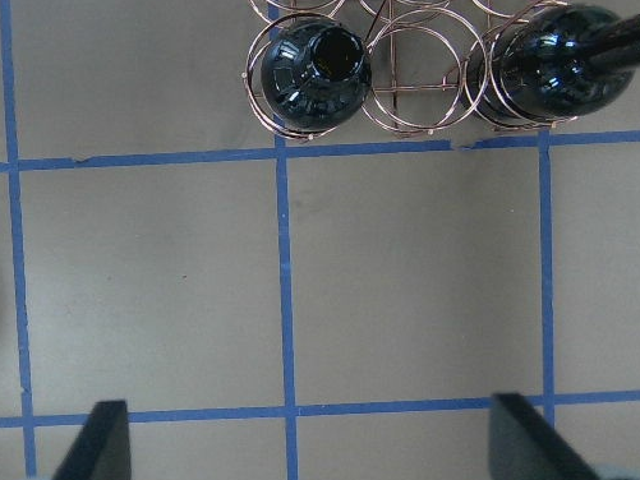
### Side offset from my fingertips to the bottle @ column 316, row 65?
right: 14 mm

